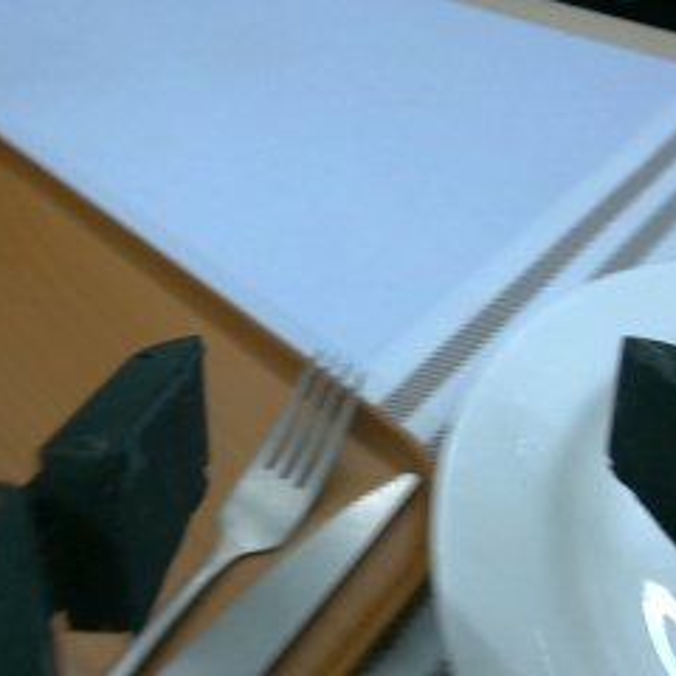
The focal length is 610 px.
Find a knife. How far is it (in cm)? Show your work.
Position in the image: (240, 646)
Edges: (280, 563), (318, 605)
Apparent size = sqrt((318 - 280)^2 + (605 - 563)^2) = 57 px
True size: about 1.5 cm
Distance = focal length * true size / apparent size = 610 * 1.5 / 57 = 16.1 cm
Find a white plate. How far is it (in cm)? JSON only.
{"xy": [570, 595], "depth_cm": 14.9}
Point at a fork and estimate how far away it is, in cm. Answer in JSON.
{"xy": [277, 488], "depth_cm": 18.6}
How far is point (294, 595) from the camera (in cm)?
16.4
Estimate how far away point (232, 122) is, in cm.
35.4
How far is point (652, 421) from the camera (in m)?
0.089
